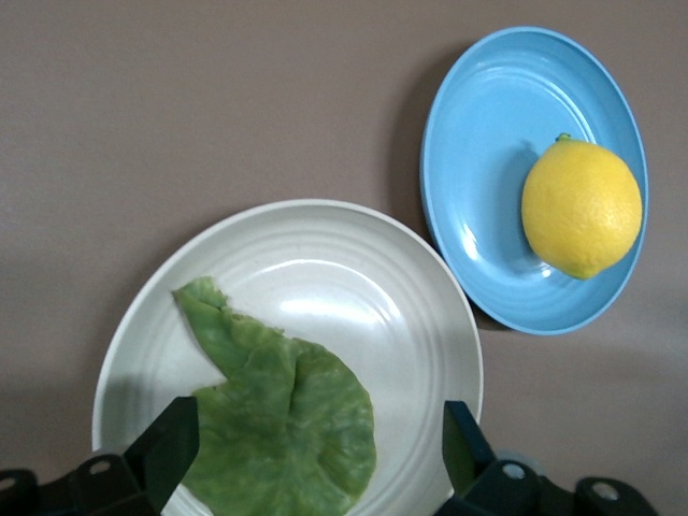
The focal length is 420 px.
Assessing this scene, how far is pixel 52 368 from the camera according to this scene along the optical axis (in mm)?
179

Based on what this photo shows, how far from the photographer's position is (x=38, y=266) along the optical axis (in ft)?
0.582

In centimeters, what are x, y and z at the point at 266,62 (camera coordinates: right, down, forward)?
(-4.3, -10.5, 21.8)

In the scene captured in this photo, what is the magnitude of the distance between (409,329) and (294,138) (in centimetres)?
12.4

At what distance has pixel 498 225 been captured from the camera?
27.1 cm

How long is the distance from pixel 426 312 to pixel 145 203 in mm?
157

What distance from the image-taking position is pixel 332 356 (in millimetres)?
214

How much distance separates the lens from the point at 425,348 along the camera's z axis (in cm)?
24.1

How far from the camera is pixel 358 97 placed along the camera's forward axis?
0.239 metres

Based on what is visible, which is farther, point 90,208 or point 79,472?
point 90,208

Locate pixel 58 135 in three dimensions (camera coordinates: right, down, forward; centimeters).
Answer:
(-12.7, -5.6, 18.1)

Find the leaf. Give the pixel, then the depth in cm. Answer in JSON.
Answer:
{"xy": [281, 414], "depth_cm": 20.0}

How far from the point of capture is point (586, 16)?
1.049 feet

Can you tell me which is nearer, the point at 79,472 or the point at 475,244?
the point at 79,472

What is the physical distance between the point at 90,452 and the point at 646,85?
466 mm

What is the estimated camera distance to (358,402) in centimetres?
21.6

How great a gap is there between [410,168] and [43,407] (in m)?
0.220

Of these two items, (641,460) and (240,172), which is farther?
(641,460)
